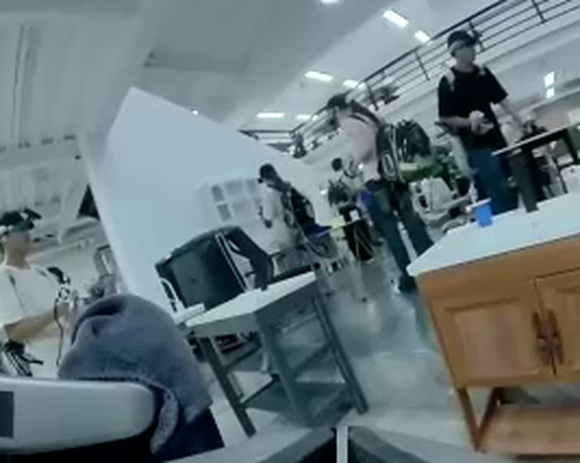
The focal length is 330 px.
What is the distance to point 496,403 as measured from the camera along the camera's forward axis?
926mm

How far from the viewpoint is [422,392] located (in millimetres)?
1292

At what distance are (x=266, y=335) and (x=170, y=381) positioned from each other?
1.187 meters

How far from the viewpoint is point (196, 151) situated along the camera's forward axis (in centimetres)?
430.7

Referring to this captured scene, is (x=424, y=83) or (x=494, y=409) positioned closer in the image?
(x=494, y=409)

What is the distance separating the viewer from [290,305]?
1395 millimetres

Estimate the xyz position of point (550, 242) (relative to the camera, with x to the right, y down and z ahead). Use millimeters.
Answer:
(535, 10, 552)

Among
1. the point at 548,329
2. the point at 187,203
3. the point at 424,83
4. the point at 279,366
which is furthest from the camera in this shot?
the point at 424,83

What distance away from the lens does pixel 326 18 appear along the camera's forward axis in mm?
5019

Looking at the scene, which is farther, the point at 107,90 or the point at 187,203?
the point at 187,203

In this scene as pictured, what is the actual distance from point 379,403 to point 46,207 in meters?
4.966

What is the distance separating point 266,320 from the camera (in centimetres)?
129.3

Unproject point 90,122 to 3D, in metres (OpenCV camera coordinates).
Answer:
(-1.861, -1.024, 2.861)

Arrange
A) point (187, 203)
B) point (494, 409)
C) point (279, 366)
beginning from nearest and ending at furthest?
point (494, 409), point (279, 366), point (187, 203)

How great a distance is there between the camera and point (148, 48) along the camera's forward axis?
2.173 m

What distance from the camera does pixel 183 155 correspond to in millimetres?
4095

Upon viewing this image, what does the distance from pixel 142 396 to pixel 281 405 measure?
1739 mm

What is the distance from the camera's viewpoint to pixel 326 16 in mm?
4968

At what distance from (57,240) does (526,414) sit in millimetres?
5945

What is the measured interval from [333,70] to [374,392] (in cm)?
603.9

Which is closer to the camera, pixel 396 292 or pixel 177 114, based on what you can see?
pixel 396 292

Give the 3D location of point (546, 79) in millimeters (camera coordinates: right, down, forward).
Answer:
(4167, -2713, 4331)

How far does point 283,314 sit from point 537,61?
6.045 m
